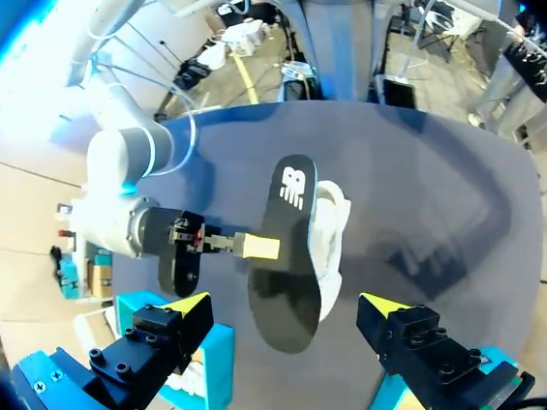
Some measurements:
> Which one is more distant from the lens: the surface at (288, 375) or the surface at (261, 78)? Return JSON.
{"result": "surface at (261, 78)"}
> Which has the larger depth value, the surface at (232, 165) or the surface at (274, 355)? Return JSON.
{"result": "surface at (232, 165)"}
> Camera-to-surface at (307, 319) range, in cm? Return JSON.
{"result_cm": 20.9}
> Does the surface at (146, 88) fall at a range of less than 100 cm from the camera? Return JSON.
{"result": false}
> Is the surface at (355, 71) at less than 100 cm from the camera? Return JSON.
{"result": true}
> Now find how far the surface at (261, 78) is from the surface at (307, 319). Report lengths in cm. Return JSON.
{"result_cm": 192.1}
